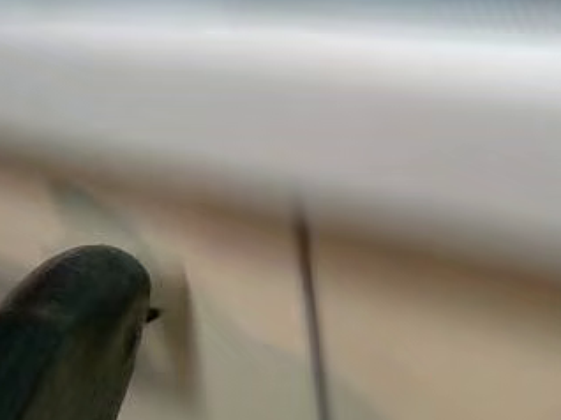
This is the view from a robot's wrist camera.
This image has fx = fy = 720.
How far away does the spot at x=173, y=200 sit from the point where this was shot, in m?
0.23 m
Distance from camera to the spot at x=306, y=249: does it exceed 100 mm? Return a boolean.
true
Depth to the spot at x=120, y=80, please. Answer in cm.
21 cm
